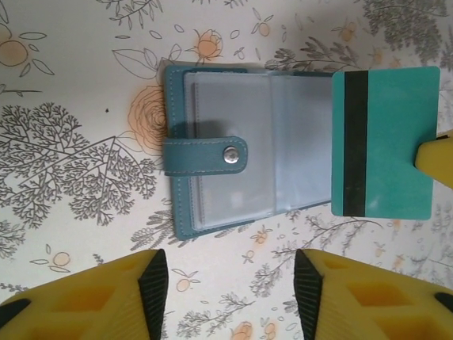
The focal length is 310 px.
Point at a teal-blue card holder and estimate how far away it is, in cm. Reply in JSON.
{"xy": [207, 150], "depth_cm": 17.2}
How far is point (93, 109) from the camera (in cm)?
16.1
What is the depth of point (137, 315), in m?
0.068
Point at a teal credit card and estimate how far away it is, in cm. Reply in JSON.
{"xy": [385, 142], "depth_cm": 17.2}
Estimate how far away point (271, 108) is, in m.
0.207
